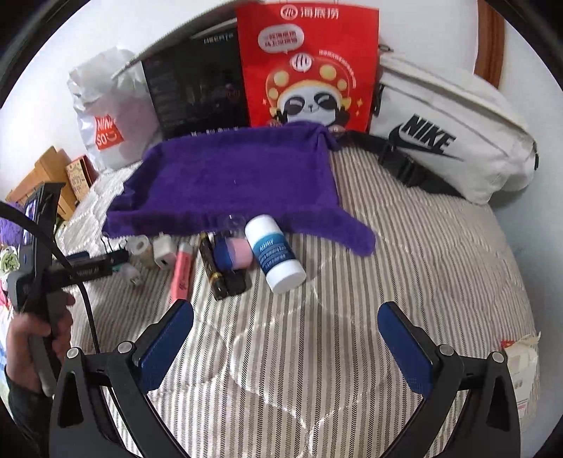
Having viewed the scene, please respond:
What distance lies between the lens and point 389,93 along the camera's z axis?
28.1 centimetres

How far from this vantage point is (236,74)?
0.299 meters

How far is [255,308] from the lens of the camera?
0.198 metres

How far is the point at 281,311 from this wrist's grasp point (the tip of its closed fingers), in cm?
7.4

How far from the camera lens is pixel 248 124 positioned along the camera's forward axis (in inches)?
15.21

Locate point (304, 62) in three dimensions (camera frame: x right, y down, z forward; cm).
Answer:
(2.9, -29.0, 26.8)

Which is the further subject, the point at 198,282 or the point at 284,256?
the point at 198,282

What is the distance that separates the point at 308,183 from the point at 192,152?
0.241m

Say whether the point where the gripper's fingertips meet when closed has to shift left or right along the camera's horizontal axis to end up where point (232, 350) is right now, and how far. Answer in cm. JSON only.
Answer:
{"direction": "left", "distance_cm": 5.0}

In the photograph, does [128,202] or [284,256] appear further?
[128,202]

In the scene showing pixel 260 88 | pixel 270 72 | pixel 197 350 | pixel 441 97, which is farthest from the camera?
pixel 260 88

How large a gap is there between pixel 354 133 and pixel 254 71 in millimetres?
212

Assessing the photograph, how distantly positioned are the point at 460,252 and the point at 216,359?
31.3cm

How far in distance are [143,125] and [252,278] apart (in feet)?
1.383

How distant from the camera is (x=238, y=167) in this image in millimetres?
329

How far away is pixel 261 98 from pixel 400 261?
343 mm

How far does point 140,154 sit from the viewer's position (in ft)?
1.282

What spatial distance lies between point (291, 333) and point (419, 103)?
1.231 feet

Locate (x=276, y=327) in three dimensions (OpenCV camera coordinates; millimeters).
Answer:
(-9, 81, 187)

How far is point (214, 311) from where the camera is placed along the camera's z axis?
19.7 cm

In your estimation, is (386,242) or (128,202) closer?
(386,242)

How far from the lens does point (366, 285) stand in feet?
0.674

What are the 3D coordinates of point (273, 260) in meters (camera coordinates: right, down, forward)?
(-0.011, 0.019, 0.192)

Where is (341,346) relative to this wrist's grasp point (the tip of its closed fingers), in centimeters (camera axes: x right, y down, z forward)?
(4.8, 6.0, 4.1)

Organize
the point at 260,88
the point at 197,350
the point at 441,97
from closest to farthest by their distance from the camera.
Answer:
the point at 197,350
the point at 441,97
the point at 260,88

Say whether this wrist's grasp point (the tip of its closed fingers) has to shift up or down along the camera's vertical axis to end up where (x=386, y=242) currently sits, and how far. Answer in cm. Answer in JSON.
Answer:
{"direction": "up", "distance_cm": 3.1}

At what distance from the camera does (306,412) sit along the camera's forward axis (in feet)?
0.445
